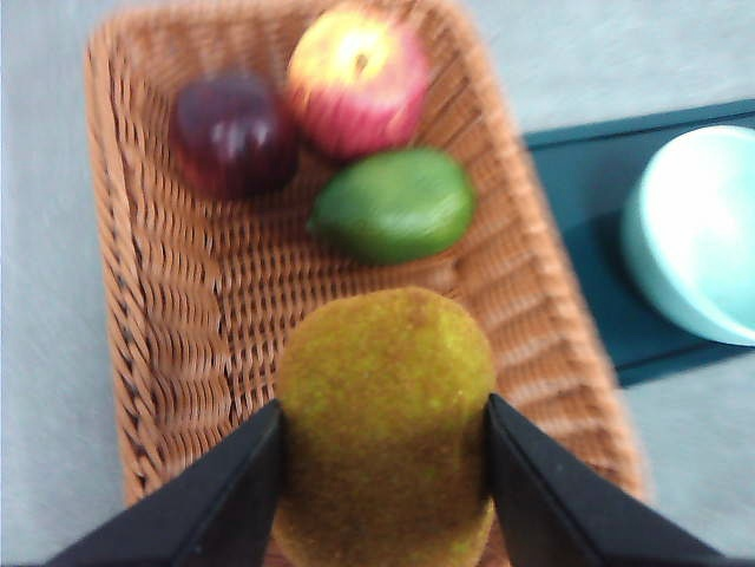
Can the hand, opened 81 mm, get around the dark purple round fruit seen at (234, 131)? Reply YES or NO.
YES
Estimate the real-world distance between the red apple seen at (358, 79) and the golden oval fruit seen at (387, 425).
~191 mm
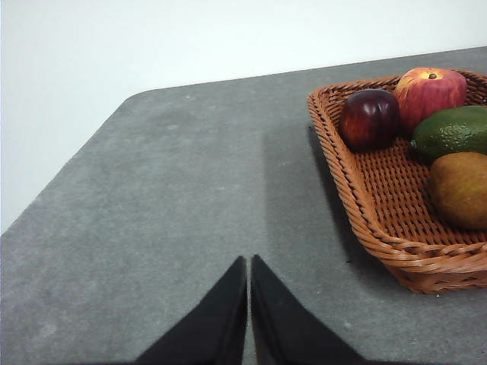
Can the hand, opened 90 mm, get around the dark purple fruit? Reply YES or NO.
YES
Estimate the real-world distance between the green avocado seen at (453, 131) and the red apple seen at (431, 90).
~58 mm
